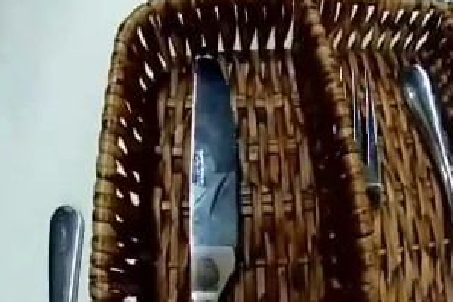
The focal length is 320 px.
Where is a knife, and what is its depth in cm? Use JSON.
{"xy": [214, 171], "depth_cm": 13.2}
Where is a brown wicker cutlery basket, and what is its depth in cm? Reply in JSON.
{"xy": [350, 273], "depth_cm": 10.1}
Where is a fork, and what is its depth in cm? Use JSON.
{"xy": [417, 87], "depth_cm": 14.6}
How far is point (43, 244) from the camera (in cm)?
15.6
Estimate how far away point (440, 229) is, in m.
0.123
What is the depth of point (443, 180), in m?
0.130
